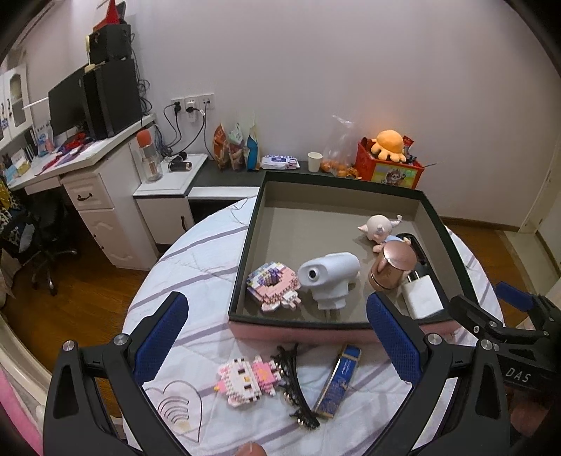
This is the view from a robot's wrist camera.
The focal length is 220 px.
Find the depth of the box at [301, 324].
16.6 cm
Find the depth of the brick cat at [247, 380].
15.5 cm
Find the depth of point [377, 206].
34.5 cm
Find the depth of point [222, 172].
106.1 cm
